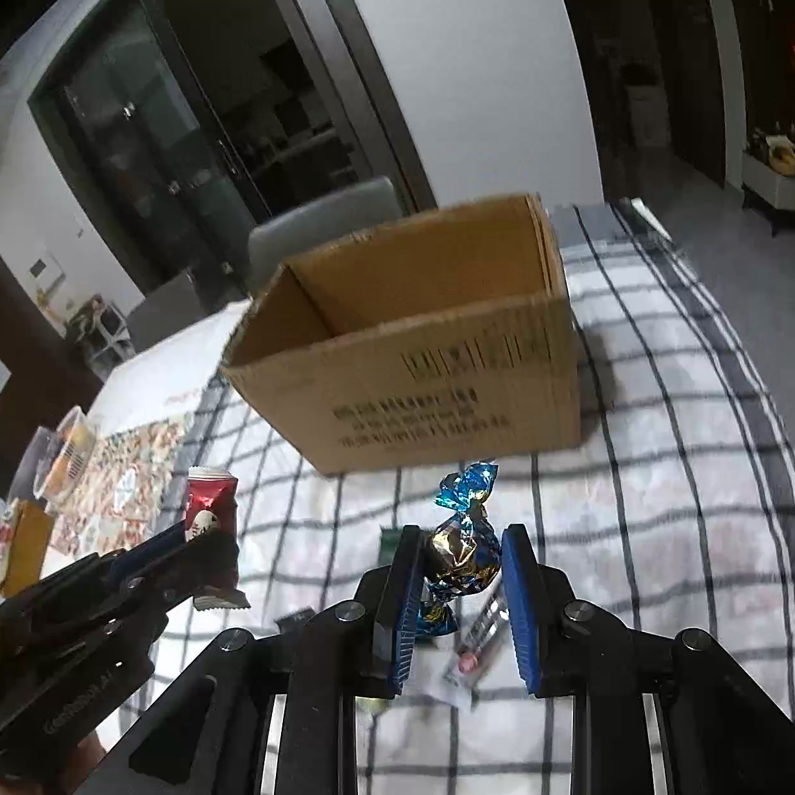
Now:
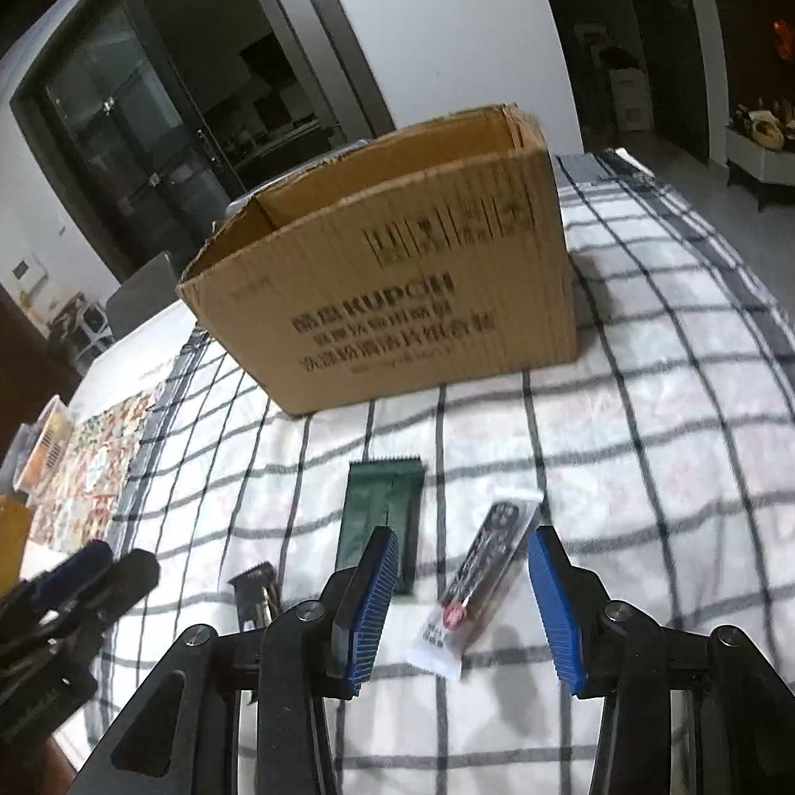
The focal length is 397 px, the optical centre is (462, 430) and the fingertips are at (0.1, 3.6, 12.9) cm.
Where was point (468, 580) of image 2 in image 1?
[479, 636]
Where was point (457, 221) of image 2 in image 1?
[483, 352]
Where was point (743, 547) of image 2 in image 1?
[702, 620]
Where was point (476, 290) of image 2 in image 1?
[496, 400]
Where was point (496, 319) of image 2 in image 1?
[511, 419]
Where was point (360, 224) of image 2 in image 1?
[399, 349]
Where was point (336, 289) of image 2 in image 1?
[374, 392]
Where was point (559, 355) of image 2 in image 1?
[564, 441]
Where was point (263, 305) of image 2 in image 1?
[306, 399]
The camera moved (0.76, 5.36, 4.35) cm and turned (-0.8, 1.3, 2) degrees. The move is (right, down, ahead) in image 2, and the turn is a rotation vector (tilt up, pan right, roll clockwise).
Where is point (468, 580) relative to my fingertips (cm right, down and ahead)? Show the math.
Match in image 1: (479, 636)
Lens distortion: too large to triangulate
Depth ≈ 18.5 cm
Right of the camera ≈ 0.3 cm
Down from the camera ≈ 7.4 cm
Offset = (right, down, depth) - fingertips = (0.3, 7.4, 18.5) - (0.1, 3.6, 12.9) = (0.2, 3.8, 5.6) cm
Between the fingers? no
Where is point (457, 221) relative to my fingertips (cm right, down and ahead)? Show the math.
Match in image 1: (483, 352)
Lens distortion: too large to triangulate
Depth ≈ 17.0 cm
Right of the camera ≈ -0.3 cm
Down from the camera ≈ -9.9 cm
Offset = (right, down, depth) - fingertips = (-0.3, -9.9, 17.0) - (0.1, 3.6, 12.9) = (-0.4, -13.5, 4.1) cm
Between the fingers? no
